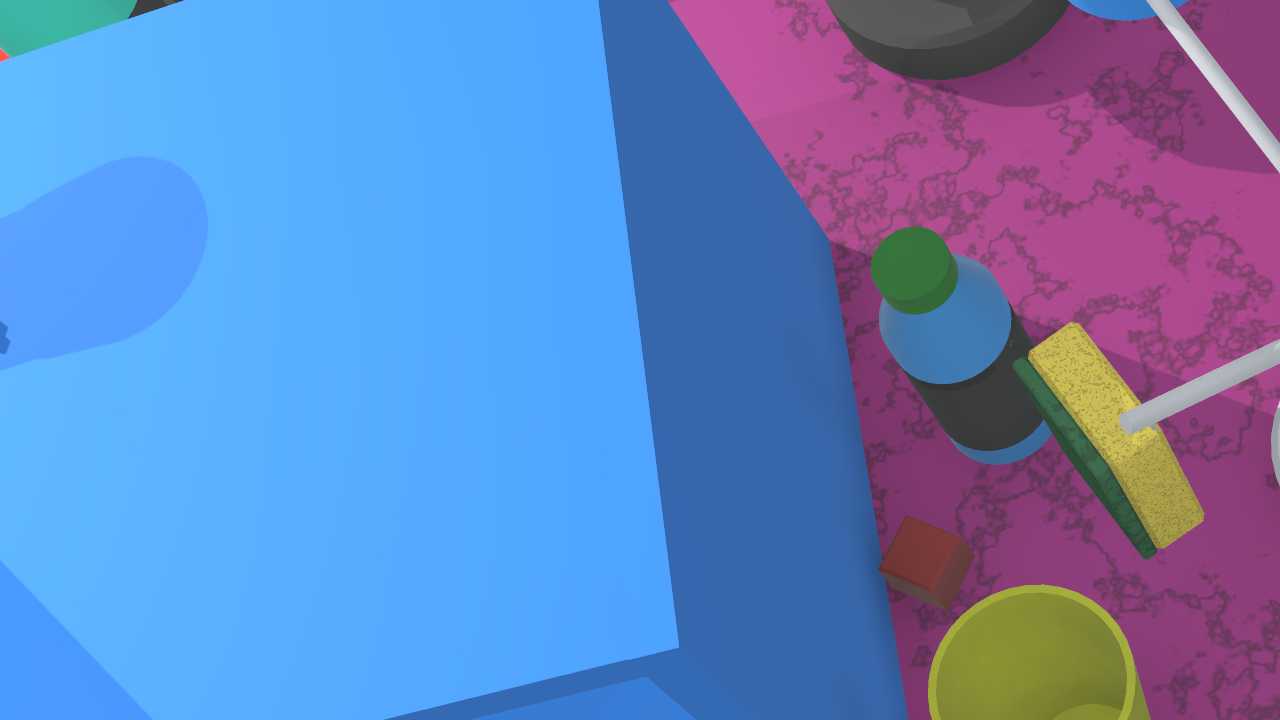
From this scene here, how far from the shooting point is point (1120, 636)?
960 millimetres

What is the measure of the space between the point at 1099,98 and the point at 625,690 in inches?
12.72

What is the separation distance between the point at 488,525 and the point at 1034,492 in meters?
0.325

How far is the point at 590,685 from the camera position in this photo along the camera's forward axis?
0.833 m

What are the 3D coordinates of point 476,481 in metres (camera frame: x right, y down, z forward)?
(-0.052, 0.038, 0.862)

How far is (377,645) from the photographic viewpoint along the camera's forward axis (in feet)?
2.791

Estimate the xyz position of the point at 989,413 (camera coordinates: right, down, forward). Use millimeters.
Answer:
(137, 21, 1071)

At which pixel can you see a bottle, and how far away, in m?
[957, 345], 1.026 m

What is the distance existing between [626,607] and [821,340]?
1.034 ft

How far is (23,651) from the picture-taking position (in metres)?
0.899

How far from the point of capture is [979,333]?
1.027m

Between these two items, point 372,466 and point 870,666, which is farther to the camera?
point 870,666

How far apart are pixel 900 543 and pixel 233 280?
0.306m

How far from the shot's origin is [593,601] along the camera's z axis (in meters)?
0.830

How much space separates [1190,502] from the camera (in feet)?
3.236

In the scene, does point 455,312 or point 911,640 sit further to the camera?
point 911,640

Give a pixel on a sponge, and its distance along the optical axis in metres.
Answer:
(1102,444), 0.939 metres

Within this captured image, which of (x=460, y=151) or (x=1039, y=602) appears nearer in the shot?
(x=460, y=151)

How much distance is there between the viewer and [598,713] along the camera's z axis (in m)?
1.116
